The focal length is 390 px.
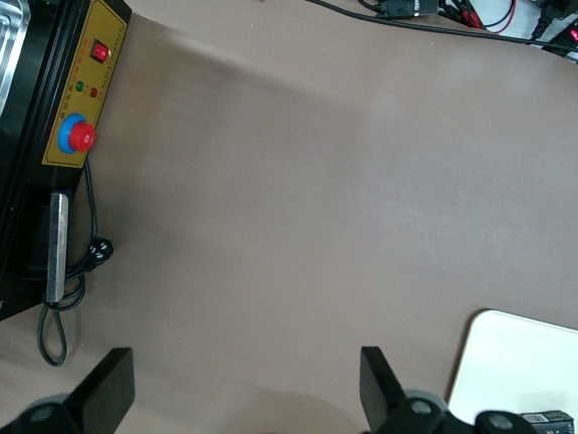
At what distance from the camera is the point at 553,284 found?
0.610 meters

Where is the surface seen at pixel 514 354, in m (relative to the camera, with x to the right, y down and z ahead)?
(0.358, 0.218, 0.613)

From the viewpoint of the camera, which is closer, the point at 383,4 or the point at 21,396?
the point at 383,4

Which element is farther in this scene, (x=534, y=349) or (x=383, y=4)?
(x=534, y=349)

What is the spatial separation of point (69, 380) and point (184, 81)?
49.0cm

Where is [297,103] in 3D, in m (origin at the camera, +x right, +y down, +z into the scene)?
(0.013, -0.168, 0.578)

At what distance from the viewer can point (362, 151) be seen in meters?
0.584

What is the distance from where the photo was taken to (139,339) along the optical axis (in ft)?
1.962

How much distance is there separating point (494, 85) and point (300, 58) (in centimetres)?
29.7

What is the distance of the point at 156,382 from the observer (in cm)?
60.6

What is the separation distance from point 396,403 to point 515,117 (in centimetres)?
61.4

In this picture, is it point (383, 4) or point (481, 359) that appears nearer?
point (383, 4)

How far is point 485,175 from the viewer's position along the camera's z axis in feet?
1.940

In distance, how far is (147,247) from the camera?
0.589 m

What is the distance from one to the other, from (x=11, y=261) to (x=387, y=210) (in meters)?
0.499

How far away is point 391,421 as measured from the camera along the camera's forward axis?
92 mm

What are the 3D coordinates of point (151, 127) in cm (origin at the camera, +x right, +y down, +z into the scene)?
(-20.4, -13.3, 57.6)

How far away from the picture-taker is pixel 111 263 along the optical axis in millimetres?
590

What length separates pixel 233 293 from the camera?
0.596 m

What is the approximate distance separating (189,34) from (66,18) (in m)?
0.187

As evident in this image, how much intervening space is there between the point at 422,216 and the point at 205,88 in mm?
381
